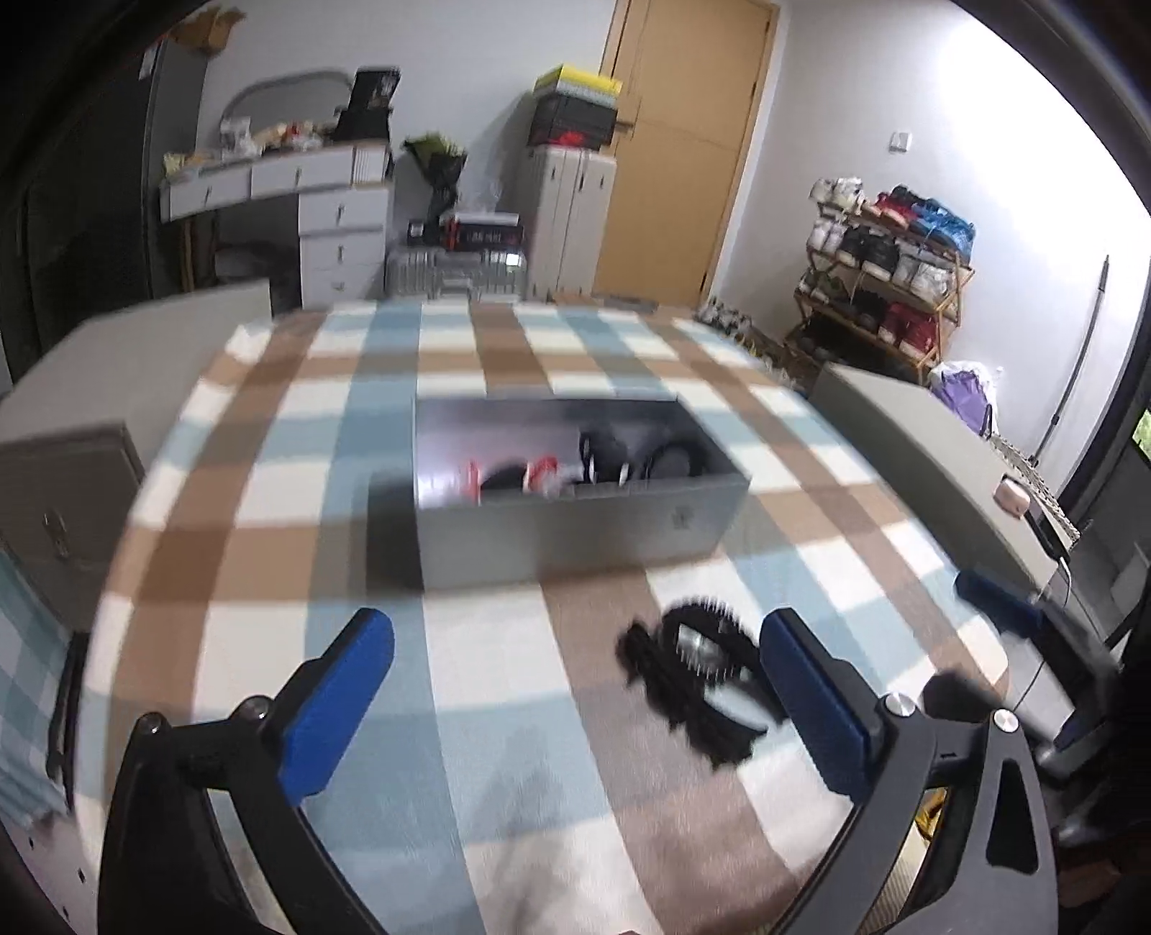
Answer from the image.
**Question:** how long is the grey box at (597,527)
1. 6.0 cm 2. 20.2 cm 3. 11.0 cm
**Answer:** 2

